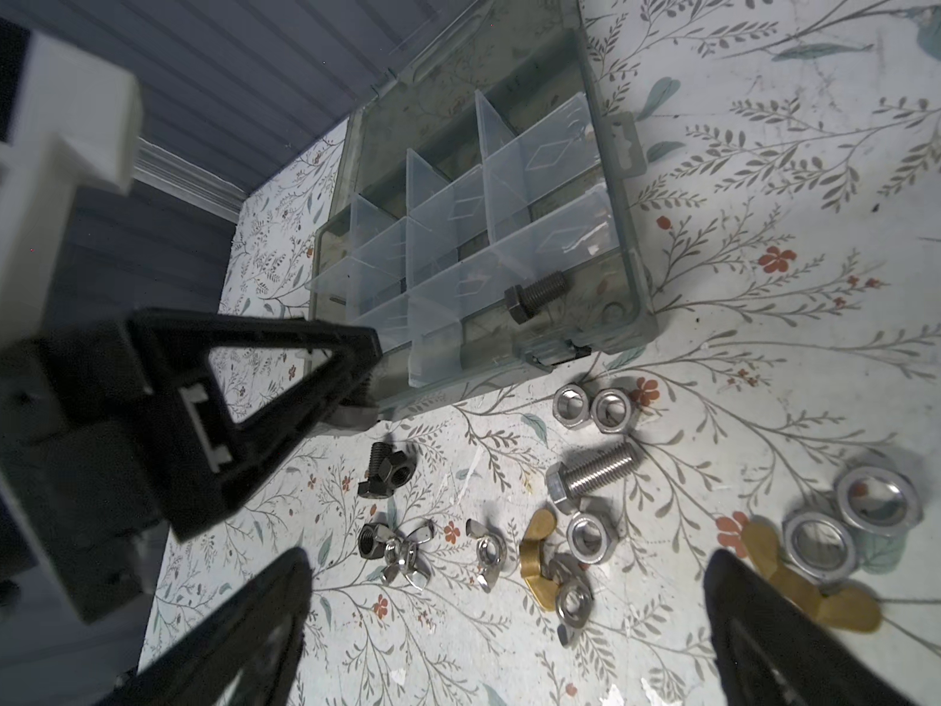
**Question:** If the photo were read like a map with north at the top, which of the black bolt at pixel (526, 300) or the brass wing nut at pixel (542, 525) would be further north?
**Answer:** The black bolt

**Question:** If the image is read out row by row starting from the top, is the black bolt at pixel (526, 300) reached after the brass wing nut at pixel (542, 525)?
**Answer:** No

